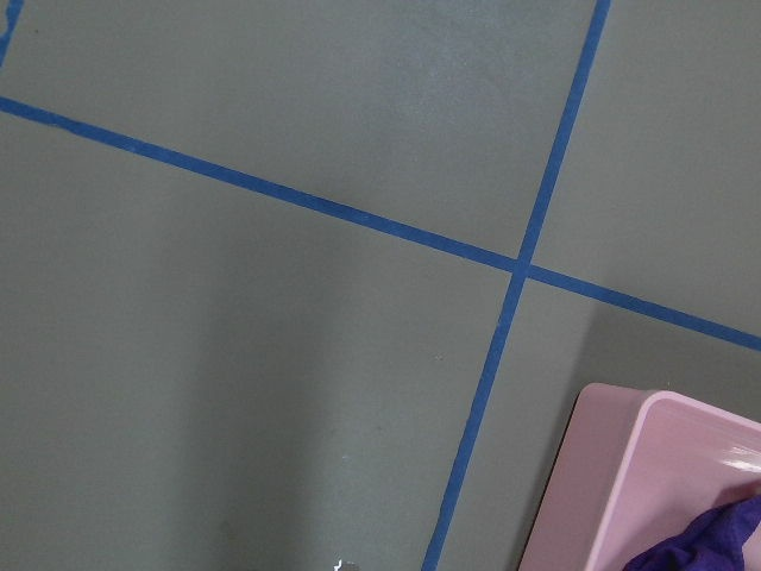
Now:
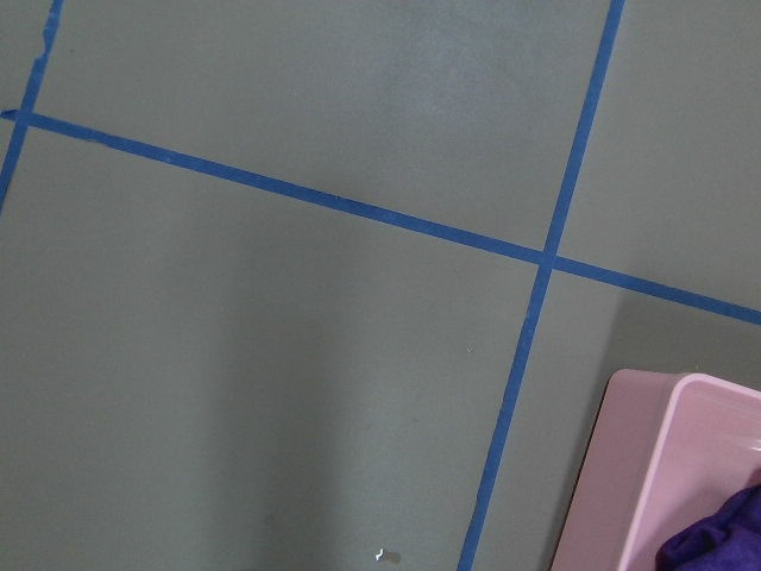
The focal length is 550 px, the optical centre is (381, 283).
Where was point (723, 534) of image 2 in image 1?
[688, 555]
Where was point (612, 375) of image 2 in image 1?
[582, 389]
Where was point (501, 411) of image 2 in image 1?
[468, 421]
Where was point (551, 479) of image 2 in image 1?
[516, 493]
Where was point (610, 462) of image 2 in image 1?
[576, 478]
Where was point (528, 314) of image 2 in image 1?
[499, 323]
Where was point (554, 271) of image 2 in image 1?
[528, 280]
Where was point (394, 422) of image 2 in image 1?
[357, 430]
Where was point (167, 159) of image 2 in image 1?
[131, 149]
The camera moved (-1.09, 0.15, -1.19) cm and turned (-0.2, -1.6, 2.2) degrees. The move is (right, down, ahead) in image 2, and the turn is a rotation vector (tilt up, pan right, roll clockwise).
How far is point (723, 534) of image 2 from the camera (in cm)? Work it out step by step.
Same point in image 1: (688, 555)
Lens distortion: small
Corrected for the turn = (688, 555) rotated by (0.2, 1.6, -2.2) degrees = (718, 545)
Parallax in y = 545 - 534 = 11 px
Pixels from centre = 545 - 283 = 262 px
Depth = (focal length * move down - pixels from centre * move ahead) / parallax = (550 * 0.15 - 262 * (-1.19)) / 11 = (82.5 - (-311.78)) / 11 = 394.28 / 11 = 35.8 cm
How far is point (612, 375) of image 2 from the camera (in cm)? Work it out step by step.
Same point in image 1: (582, 389)
Lens distortion: small
Corrected for the turn = (582, 389) rotated by (0.2, 1.6, -2.2) degrees = (603, 380)
Parallax in x = 603 - 612 = -9 px, too small to triangulate
Depth by eye: about 39.8 cm
